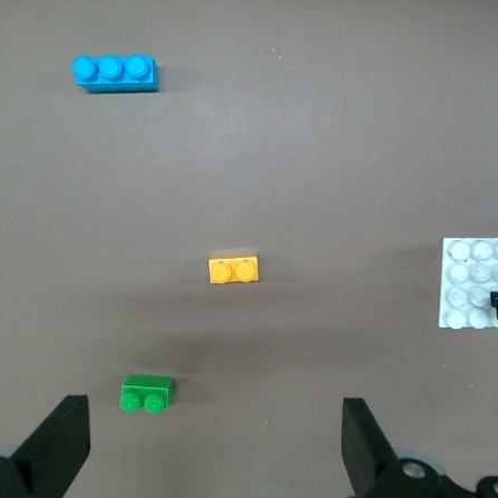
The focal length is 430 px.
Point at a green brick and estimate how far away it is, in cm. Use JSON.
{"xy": [148, 392], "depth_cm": 56.4}
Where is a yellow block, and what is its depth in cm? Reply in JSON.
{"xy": [239, 268], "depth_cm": 54.1}
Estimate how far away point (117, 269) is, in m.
0.586
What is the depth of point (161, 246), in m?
0.583
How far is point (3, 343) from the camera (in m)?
0.595
